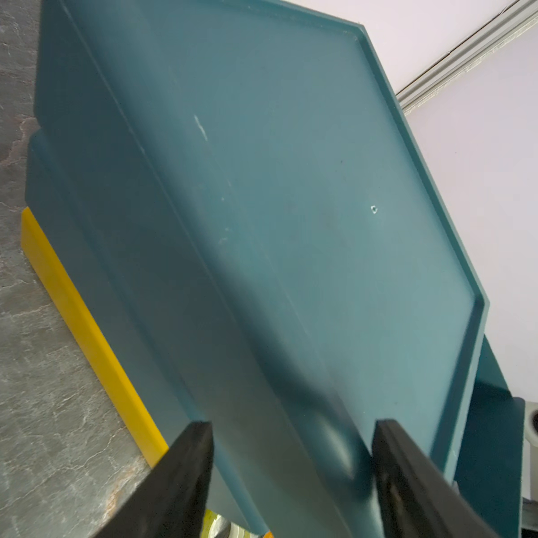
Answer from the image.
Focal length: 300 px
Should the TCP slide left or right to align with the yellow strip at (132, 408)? left
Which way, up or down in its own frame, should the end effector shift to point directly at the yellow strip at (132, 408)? down
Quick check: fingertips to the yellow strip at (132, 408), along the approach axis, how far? 9.4 centimeters
